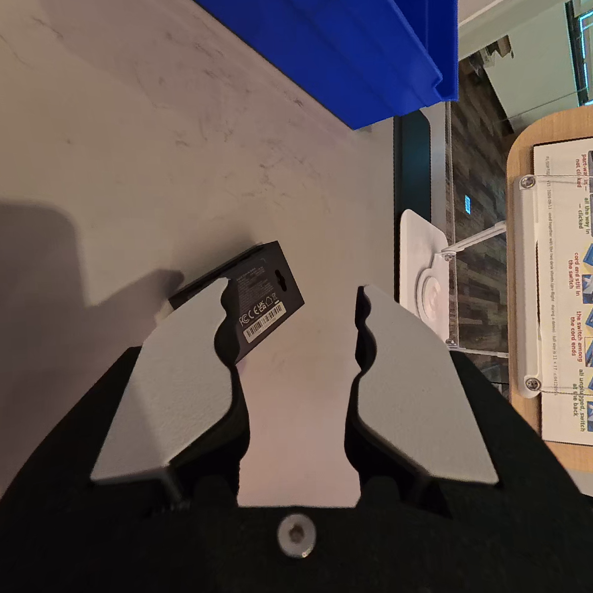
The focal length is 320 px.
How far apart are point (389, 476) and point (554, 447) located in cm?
33.2

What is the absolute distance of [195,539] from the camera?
4.6cm

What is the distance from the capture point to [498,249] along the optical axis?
12.668 feet

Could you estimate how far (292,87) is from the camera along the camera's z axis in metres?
0.291

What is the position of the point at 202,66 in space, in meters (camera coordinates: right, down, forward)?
(-0.063, -0.155, 0.228)

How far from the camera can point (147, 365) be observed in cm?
8.3

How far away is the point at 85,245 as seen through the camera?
0.169m

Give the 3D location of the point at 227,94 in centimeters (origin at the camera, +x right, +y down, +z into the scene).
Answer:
(-5.0, -14.4, 24.1)

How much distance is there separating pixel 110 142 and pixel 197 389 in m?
0.169

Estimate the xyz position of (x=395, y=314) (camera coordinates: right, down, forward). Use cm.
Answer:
(3.3, 0.6, 10.5)

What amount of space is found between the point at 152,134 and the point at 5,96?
0.217ft

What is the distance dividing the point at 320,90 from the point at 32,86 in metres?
0.219

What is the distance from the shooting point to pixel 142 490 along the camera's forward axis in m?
0.056

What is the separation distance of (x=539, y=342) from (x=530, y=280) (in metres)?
0.058

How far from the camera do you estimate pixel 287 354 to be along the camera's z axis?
0.265 meters

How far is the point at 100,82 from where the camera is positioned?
0.594 feet

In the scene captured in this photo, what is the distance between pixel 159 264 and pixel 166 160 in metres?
0.065

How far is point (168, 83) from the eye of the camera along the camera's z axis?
210 mm
